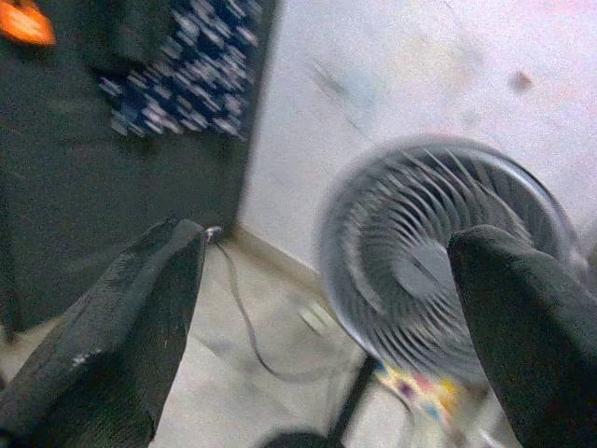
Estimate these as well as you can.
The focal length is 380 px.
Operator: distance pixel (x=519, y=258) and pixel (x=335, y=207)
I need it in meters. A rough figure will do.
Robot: around 0.37 meters
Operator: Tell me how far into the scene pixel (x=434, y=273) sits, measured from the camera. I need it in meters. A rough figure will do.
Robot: around 0.40 meters
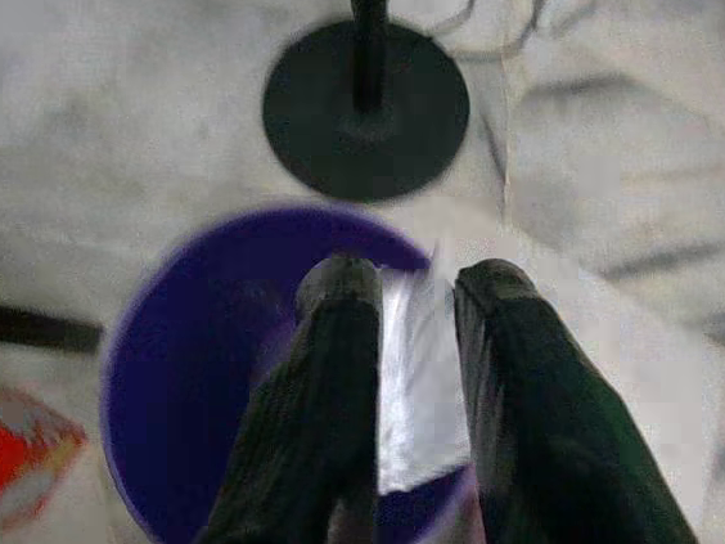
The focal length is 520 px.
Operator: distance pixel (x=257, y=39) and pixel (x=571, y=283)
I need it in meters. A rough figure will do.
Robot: around 0.56 meters
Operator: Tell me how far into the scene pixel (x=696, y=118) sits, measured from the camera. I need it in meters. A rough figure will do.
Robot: around 0.76 meters
